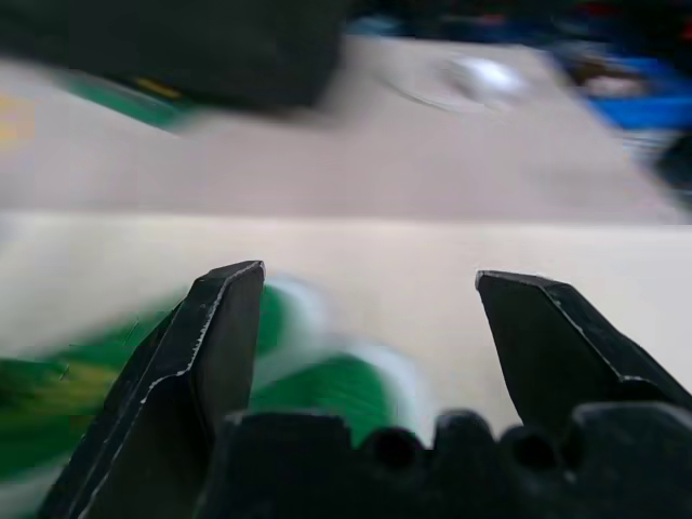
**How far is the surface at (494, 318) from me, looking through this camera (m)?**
0.099

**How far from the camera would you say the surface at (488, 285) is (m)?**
0.103

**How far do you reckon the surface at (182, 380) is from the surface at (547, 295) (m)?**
0.062

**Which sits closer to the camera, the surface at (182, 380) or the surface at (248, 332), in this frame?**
surface at (182, 380)

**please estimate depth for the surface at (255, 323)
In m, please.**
0.094

